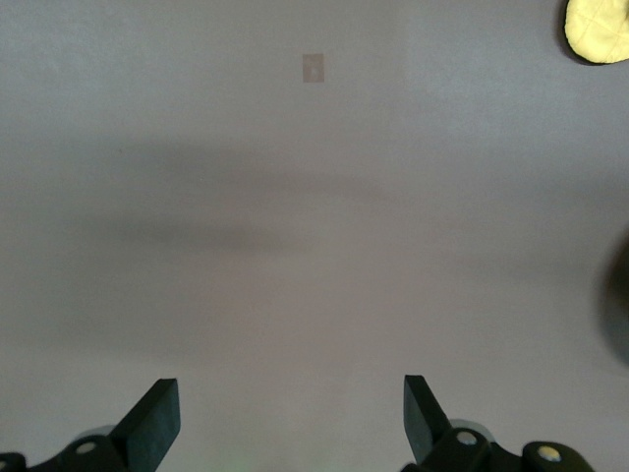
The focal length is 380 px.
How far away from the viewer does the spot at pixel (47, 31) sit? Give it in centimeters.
42.5 centimeters from the camera.

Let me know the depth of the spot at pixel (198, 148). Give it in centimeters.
46.2 centimeters from the camera.

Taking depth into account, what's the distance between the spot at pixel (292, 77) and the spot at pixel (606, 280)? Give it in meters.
It's about 0.481 meters.

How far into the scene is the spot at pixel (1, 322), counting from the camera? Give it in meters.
0.551 meters, roughly.

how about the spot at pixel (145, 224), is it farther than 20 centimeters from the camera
Yes.

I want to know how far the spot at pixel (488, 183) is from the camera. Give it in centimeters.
Its depth is about 46.3 centimeters.

